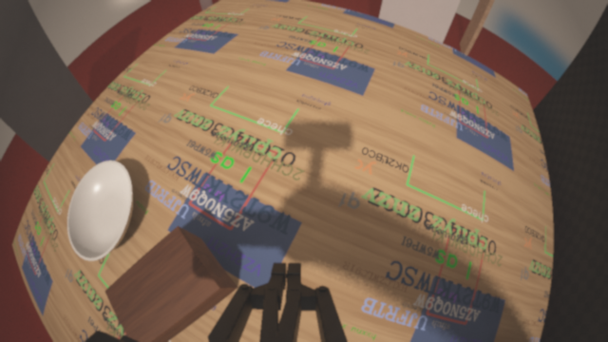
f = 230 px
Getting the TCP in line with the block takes 8.9 centimetres left and 1.7 centimetres down.
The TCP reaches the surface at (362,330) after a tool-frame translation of 6.4 centimetres right, 7.3 centimetres down and 1.2 centimetres forward.
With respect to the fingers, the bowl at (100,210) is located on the left.
